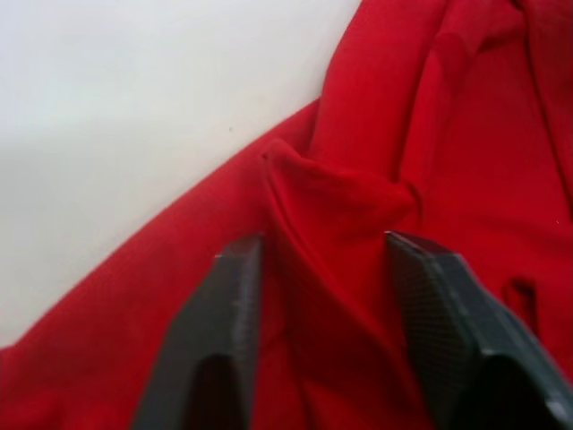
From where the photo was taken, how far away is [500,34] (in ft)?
0.48

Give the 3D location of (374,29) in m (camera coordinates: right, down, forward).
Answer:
(0.034, -0.071, 0.132)

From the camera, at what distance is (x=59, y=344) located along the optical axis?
0.269 feet

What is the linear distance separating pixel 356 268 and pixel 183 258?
45mm

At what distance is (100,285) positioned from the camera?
3.41 inches

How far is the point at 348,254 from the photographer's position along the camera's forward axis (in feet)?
0.30

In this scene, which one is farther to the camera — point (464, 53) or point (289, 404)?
point (464, 53)

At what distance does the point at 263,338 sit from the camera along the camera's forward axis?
0.290 feet

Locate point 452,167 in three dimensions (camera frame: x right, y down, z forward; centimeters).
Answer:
(5.7, -1.6, 11.9)

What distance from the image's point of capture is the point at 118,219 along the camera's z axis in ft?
0.36

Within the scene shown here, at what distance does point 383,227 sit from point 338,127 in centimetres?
3.4

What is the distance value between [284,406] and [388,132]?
0.09m

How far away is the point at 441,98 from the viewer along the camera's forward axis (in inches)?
4.96

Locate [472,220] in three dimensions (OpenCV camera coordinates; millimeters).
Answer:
(59, 2, 110)

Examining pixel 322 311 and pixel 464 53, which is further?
pixel 464 53

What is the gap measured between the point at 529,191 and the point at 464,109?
0.124ft

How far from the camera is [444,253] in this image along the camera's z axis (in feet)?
0.25

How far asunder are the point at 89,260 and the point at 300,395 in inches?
2.74

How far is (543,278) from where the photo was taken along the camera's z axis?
10.0 centimetres

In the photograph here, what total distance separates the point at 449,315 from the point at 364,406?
0.03 m

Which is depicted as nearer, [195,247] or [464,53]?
[195,247]
